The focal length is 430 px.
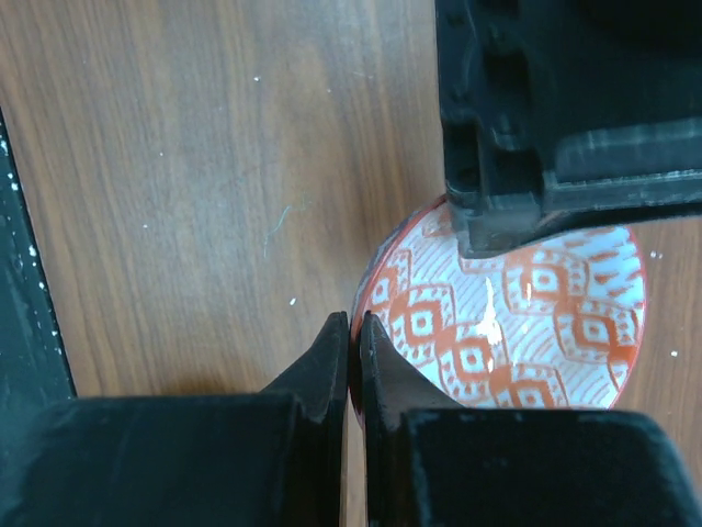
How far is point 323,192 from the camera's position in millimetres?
298

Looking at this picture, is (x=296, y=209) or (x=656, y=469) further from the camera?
(x=296, y=209)

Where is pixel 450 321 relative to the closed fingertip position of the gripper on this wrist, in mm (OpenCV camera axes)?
(43, 5, 47)

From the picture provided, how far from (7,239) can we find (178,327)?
0.392 feet

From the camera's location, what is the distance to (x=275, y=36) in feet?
0.891

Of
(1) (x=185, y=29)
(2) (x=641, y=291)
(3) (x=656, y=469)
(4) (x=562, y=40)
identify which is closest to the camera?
(3) (x=656, y=469)

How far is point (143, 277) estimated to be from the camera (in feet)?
0.966

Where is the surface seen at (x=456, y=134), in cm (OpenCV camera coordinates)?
(1.9, -2.7, 8.6)

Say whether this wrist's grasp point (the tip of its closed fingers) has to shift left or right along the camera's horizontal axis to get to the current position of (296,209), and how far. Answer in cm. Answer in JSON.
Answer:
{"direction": "left", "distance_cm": 4.2}

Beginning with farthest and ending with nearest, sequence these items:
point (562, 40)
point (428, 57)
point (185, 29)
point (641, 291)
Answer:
point (428, 57) → point (185, 29) → point (641, 291) → point (562, 40)

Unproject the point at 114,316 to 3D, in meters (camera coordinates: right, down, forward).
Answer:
(-0.170, 0.032, 0.298)

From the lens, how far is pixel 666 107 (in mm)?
62

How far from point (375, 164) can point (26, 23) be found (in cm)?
22.4

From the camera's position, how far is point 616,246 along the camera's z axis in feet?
0.525

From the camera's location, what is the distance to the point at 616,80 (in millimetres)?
65

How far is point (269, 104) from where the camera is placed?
0.280 meters

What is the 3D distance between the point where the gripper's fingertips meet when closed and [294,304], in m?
0.170

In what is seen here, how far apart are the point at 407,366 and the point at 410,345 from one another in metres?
0.095

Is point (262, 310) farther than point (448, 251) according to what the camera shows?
Yes

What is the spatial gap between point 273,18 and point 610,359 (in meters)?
0.267

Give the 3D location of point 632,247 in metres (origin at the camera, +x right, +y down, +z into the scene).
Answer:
(0.100, -0.008, 0.157)

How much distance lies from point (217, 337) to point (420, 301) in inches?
7.12

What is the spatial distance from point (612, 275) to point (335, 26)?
0.732 feet

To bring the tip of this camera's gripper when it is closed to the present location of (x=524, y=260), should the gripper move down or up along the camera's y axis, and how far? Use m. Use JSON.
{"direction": "up", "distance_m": 0.022}

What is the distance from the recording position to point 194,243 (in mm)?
294

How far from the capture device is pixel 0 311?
0.284 m

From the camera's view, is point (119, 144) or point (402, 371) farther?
point (119, 144)
